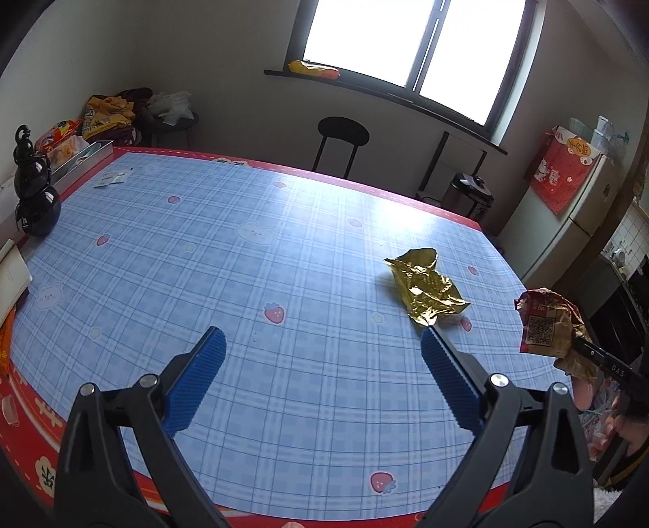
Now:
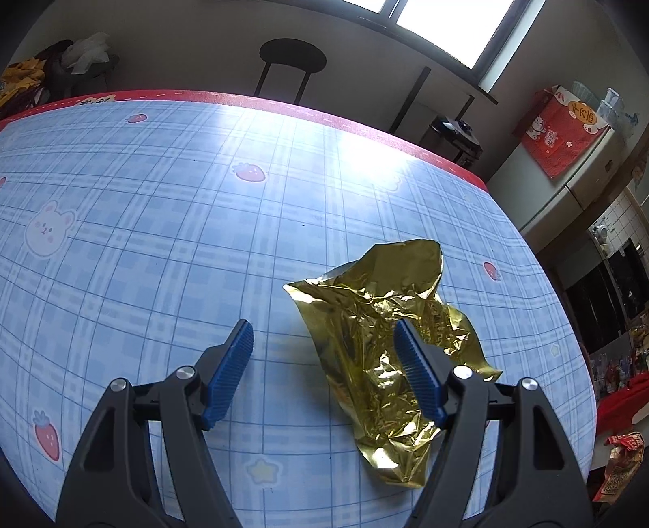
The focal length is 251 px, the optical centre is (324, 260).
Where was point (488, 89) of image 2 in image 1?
[498, 143]
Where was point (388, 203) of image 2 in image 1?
[415, 239]
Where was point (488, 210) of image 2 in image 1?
[477, 242]
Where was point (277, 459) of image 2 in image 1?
[382, 315]
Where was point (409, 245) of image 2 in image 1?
[422, 250]
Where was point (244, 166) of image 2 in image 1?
[351, 221]
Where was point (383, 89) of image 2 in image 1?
[412, 155]
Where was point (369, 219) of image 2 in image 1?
[407, 245]
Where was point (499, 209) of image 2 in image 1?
[486, 241]
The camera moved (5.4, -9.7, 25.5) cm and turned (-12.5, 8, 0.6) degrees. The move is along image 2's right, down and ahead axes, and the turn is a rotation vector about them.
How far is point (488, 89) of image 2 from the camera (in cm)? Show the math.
Same point in image 1: (498, 143)
Lens distortion: too large to triangulate
Depth by eye ≈ 94.6 cm
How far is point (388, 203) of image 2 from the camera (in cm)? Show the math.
Same point in image 1: (415, 239)
Lens distortion: small
Corrected for the turn = (415, 239) rotated by (12.5, -8, -0.6) degrees = (379, 183)
Shift in y = 183 - 203 = -20 px
Pixels from centre = 183 - 260 = -77 px
Depth = (focal length * move down - pixels from centre * move ahead) / shift = (251 * (-9.7) - (-77) * 25.5) / (-20) = (-2434.7 - (-1963.5)) / (-20) = -471.2 / (-20) = 23.6 cm
